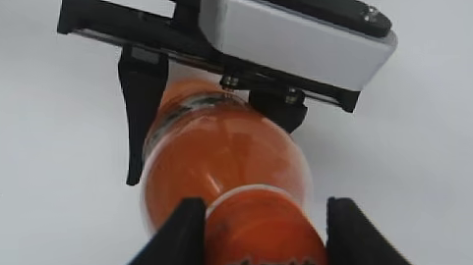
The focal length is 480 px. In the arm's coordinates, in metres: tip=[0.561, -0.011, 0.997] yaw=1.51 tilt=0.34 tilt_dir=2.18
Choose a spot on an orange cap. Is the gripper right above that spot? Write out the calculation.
Orange cap: pixel (265, 251)
Where the gripper would land: (268, 238)
Offset right in the picture ≈ -0.004 m
Offset up in the picture ≈ 0.001 m
Picture right, in the arm's axes = (cos(yaw), sin(yaw)) = (cos(1.51), sin(1.51)) = (0.061, 0.998)
Picture up, in the arm's axes = (-sin(yaw), cos(yaw)) = (-0.998, 0.061)
Move = offset right · picture right + offset up · picture up = -0.004 · (0.061, 0.998) + 0.001 · (-0.998, 0.061) = (-0.001, -0.004) m
Target = tip + move = (0.561, -0.011) + (-0.001, -0.004) = (0.560, -0.015) m
Distance to move = √((-0.001)² + (-0.004)²) = 0.004 m
Lined up (within 0.02 m)? 0.004 < 0.02, so yes
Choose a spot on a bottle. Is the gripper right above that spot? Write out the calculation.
Bottle: pixel (212, 149)
Where the gripper would land: (268, 238)
Offset right in the picture ≈ -0.007 m
Offset up in the picture ≈ 0.014 m
Picture right, in the arm's axes = (cos(yaw), sin(yaw)) = (cos(1.51), sin(1.51)) = (0.061, 0.998)
Picture up, in the arm's axes = (-sin(yaw), cos(yaw)) = (-0.998, 0.061)
Move = offset right · picture right + offset up · picture up = -0.007 · (0.061, 0.998) + 0.014 · (-0.998, 0.061) = (-0.014, -0.006) m
Target = tip + move = (0.561, -0.011) + (-0.014, -0.006) = (0.547, -0.017) m
Distance to move = √((-0.014)² + (-0.006)²) = 0.015 m
Lined up (within 0.02 m)? 0.015 < 0.02, so yes
